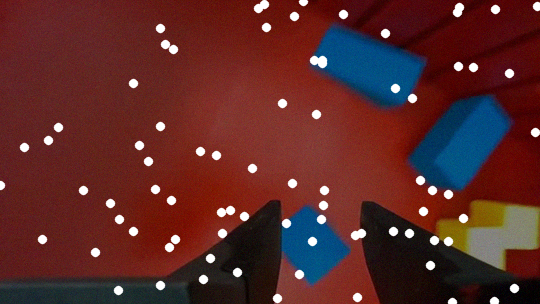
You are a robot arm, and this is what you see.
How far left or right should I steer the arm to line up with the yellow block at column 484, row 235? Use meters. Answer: right 0.117
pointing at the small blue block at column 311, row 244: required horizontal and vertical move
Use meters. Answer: left 0.000 / down 0.050
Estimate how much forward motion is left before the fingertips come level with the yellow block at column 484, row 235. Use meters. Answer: 0.074
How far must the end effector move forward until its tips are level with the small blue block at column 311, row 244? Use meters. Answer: 0.052
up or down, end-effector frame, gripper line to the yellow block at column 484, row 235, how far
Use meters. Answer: down 0.058
